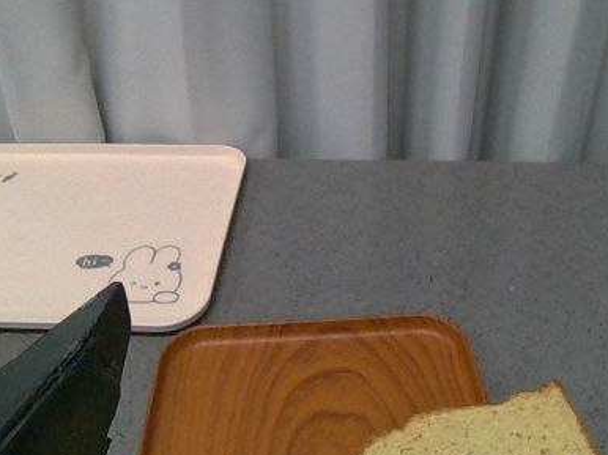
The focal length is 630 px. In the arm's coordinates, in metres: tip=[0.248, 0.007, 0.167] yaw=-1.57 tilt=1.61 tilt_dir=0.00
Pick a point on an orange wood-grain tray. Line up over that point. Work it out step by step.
Orange wood-grain tray: at (274, 418)
Spot straight below the gripper: below the image
Error right in the image: about -0.047 m
Error up in the image: about 0.200 m
Image right, in the arm's axes = (cos(yaw), sin(yaw)) = (cos(-1.57), sin(-1.57)) = (0.001, -1.000)
Image up, in the arm's axes = (-sin(yaw), cos(yaw)) = (1.000, 0.001)
Move = error right * image right + error up * image up = -0.047 * (0.001, -1.000) + 0.200 * (1.000, 0.001) = (0.200, 0.047) m
New position = tip + move = (0.248, 0.007) + (0.200, 0.047) = (0.448, 0.054) m
Length of the move = sqrt(0.200^2 + 0.047^2) = 0.205 m
Lined up already (within 0.02 m)? 0.205 >= 0.02, so no
